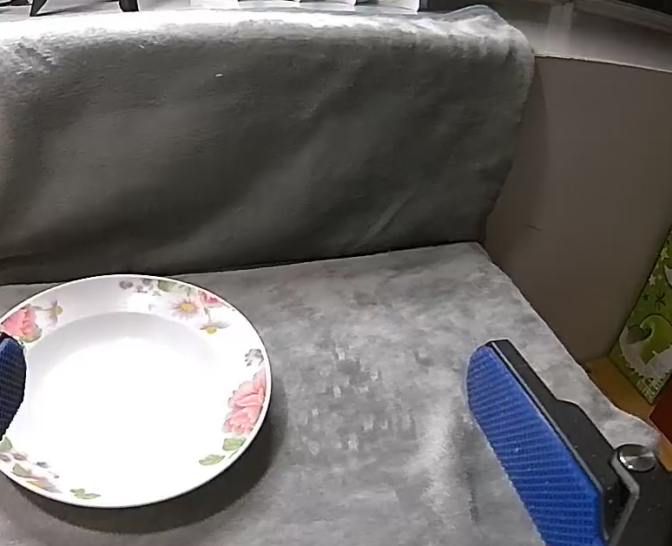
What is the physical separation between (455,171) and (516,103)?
7.9 centimetres

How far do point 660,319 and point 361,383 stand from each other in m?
0.54

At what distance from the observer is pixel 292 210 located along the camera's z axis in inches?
16.29

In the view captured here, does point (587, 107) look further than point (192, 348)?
Yes

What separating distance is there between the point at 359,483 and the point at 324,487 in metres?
0.02

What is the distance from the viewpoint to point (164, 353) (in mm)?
330

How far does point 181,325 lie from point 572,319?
533mm

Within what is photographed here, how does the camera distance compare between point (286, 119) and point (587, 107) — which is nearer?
point (286, 119)

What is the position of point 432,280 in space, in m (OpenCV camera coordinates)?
(0.080, 0.008, 0.438)

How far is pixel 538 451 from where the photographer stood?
93 mm

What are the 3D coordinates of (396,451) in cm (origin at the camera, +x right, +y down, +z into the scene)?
(3.8, 10.5, 30.1)

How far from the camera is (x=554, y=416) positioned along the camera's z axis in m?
0.09

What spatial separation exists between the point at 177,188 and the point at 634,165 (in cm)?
49.6

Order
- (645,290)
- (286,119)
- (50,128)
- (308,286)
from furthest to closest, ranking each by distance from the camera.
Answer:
1. (645,290)
2. (308,286)
3. (286,119)
4. (50,128)

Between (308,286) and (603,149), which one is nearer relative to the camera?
(308,286)

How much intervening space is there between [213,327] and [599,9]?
1453 millimetres

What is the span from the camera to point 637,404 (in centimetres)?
68.4

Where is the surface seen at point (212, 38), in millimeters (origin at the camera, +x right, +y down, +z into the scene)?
(-79, -154, 322)

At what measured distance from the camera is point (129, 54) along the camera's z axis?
1.006 ft

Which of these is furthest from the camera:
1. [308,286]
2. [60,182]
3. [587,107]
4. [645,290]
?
[645,290]

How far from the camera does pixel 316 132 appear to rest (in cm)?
38.2

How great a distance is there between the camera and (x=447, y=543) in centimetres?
25.1

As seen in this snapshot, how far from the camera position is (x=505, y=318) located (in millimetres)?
406
